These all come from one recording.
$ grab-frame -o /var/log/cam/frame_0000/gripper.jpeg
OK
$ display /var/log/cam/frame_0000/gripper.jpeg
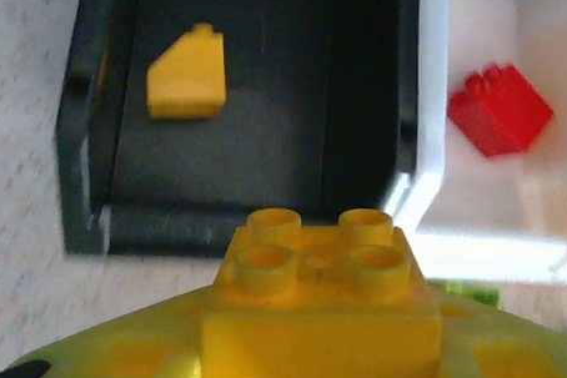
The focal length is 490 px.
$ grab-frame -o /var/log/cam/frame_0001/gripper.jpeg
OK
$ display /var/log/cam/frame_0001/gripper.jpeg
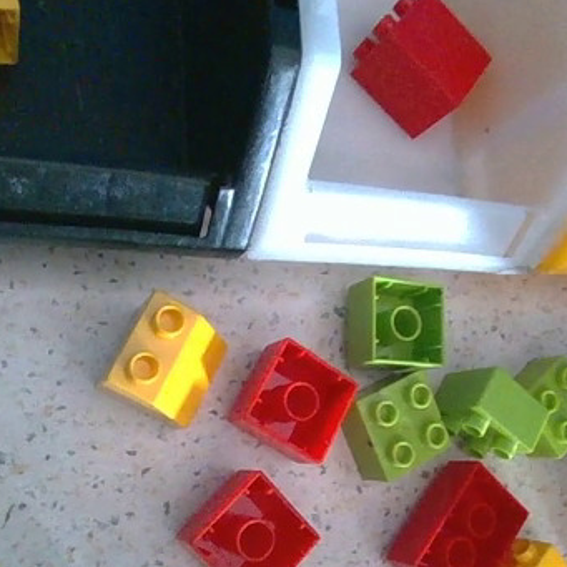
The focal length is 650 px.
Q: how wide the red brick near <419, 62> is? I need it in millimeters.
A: 44 mm
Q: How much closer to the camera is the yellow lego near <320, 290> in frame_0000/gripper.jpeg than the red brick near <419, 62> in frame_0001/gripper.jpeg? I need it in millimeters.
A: 176 mm
